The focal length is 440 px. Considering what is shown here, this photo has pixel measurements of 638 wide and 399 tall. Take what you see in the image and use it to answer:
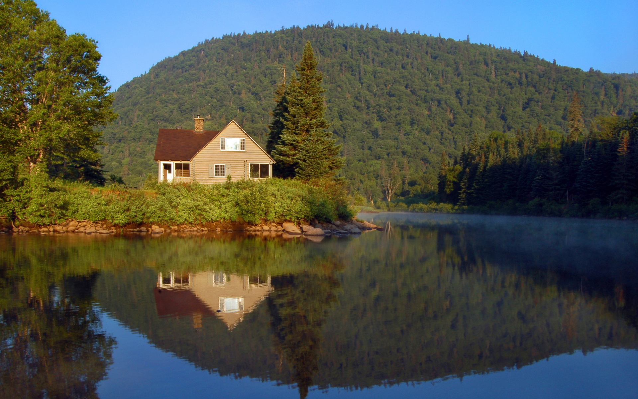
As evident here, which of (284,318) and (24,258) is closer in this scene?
(284,318)

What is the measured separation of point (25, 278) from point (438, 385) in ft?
39.7

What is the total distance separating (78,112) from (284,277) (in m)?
25.4

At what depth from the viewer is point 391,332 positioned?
8.74 m

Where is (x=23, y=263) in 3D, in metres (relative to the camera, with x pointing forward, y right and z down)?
(15.32, -10.27, 2.23)

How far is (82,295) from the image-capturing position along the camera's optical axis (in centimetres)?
1109

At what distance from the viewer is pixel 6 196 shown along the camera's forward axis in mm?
27000

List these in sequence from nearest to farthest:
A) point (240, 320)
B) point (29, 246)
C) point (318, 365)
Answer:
point (318, 365)
point (240, 320)
point (29, 246)

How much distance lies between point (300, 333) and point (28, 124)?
26988 millimetres

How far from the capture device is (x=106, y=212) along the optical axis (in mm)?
28656

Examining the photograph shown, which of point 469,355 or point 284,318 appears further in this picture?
point 284,318

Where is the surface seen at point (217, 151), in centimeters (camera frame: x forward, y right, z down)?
(3931, -908, -431)

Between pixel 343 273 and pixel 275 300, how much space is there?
14.1 ft

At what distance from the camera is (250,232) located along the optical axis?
30.4 metres

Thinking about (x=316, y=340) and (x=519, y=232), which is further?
(x=519, y=232)

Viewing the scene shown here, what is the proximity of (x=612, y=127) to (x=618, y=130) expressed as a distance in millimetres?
4653

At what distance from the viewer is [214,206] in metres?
31.0

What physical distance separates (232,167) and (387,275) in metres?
27.4

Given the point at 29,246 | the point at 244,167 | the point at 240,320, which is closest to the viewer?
the point at 240,320

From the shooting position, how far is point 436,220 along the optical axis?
5594 centimetres

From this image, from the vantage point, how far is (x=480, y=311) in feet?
34.3

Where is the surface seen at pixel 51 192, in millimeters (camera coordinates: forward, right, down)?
(27359, -16585, -443)

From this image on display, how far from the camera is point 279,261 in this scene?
1703 cm
